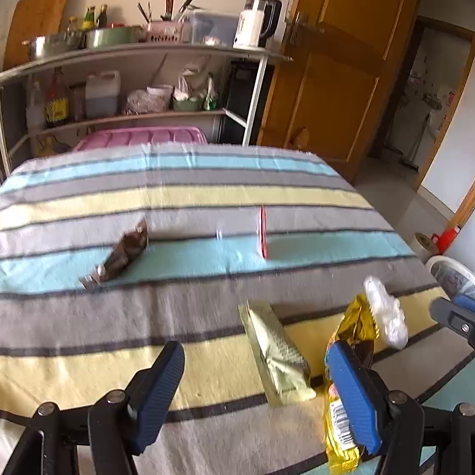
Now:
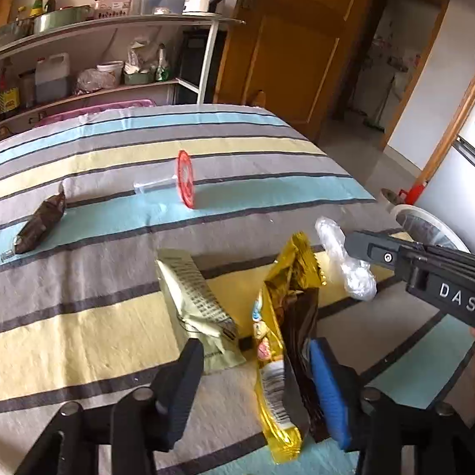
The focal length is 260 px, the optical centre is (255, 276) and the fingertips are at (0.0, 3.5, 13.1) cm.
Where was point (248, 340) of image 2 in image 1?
[318, 379]
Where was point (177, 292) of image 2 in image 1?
[264, 338]
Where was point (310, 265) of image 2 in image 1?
[367, 321]
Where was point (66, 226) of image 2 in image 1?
[147, 261]
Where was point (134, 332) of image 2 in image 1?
[223, 368]
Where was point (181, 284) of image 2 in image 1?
[268, 332]
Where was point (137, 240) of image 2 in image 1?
[220, 285]
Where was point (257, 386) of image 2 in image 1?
[326, 415]
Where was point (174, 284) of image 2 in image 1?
[261, 330]
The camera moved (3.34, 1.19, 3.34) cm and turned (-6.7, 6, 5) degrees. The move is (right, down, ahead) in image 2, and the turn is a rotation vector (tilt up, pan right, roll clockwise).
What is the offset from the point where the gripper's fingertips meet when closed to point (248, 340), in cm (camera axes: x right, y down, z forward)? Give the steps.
In image 1: (318, 379)
Lens distortion: too large to triangulate
Depth ≈ 14.5 cm
Right of the camera = (x − centre x) × depth / focal length = (248 − 255) × 14.5 / 260 = -0.4 cm
Down from the camera = (y − centre y) × depth / focal length = (340 − 276) × 14.5 / 260 = 3.6 cm
From the fingertips = (right, down, depth) − fingertips = (-0.4, 3.6, 14.5) − (0.0, 3.5, 13.1) = (-0.4, 0.1, 1.4) cm
Between the fingers? maybe
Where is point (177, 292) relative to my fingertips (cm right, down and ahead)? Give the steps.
In image 1: (264, 338)
Lens distortion: small
Without the rotation = (264, 338) rotated by (6.7, -6, -5) degrees = (241, 307)
Shift in x = 241 − 177 = 64 px
Pixels from centre = 241 − 255 = -14 px
Depth = (focal length × move right − pixels from centre × move ahead) / shift = (260 × 3.34 − (-14) × 3.34) / 64 = (868.4 − (-46.76)) / 64 = 915.16 / 64 = 14.3 cm
Right of the camera = (x − centre x) × depth / focal length = (177 − 255) × 14.3 / 260 = -4.3 cm
Down from the camera = (y − centre y) × depth / focal length = (292 − 276) × 14.3 / 260 = 0.9 cm
From the fingertips = (right, down, depth) − fingertips = (-4.3, 0.9, 14.3) − (0.0, 3.5, 13.1) = (-4.3, -2.6, 1.2) cm
Between the fingers? no
